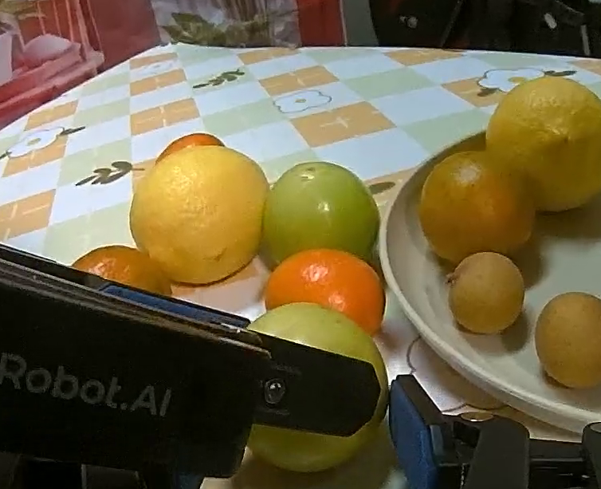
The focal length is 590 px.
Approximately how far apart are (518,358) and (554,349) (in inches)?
0.84

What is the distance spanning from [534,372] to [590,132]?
3.76 inches

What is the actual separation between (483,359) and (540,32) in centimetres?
107.5

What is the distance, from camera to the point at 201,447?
8.1 cm

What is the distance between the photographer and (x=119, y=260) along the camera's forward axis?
0.683 ft

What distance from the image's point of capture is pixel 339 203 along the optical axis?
8.58 inches

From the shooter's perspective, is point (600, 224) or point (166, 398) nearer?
point (166, 398)

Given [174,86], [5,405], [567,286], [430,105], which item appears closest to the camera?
[5,405]

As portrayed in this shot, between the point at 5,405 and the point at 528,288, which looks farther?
the point at 528,288

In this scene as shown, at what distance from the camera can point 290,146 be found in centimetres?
35.8

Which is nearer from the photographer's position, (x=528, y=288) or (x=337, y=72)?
(x=528, y=288)

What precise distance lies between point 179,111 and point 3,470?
0.412m

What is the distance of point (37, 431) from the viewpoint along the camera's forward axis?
6.5 cm

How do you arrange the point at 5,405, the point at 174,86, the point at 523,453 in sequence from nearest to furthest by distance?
the point at 5,405, the point at 523,453, the point at 174,86

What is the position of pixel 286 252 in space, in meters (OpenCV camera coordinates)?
(-0.005, 0.003, 0.223)

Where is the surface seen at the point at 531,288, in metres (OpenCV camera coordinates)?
(0.084, 0.016, 0.205)

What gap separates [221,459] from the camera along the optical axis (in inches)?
3.30

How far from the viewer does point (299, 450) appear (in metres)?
0.145

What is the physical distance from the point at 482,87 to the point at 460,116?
0.053 meters

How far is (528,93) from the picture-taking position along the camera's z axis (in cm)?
22.1

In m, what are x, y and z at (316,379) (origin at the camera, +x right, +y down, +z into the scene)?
(0.003, 0.028, 0.123)

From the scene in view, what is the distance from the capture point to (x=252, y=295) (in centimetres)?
23.7
